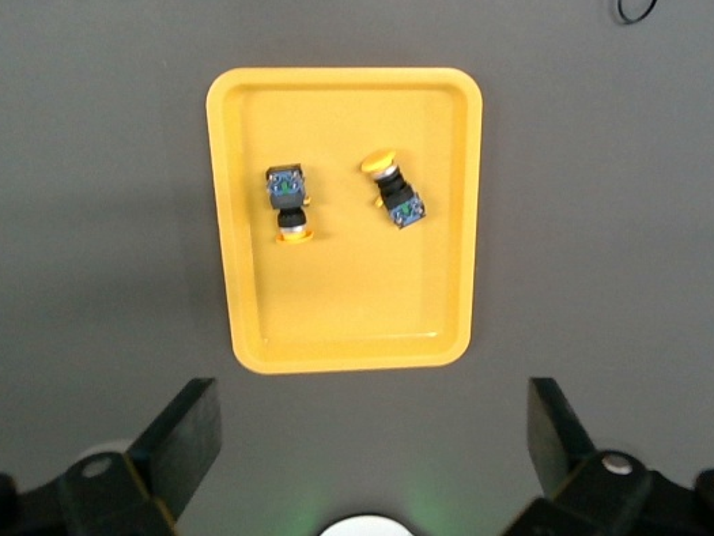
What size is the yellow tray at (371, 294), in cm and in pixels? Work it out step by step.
Actual size ≈ 26.4 cm
Edges: (219, 220), (475, 220)
Size in the image = 475 − 219 = 256 px
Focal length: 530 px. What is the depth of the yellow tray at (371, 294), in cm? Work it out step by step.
Depth = focal length × actual size / size in the image = 530 × 26.4 / 256 = 54.7 cm
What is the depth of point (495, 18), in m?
0.519
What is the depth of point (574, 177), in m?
0.579
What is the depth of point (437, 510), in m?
0.711
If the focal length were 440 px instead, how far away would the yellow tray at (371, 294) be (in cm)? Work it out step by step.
Depth = focal length × actual size / size in the image = 440 × 26.4 / 256 = 45.4 cm
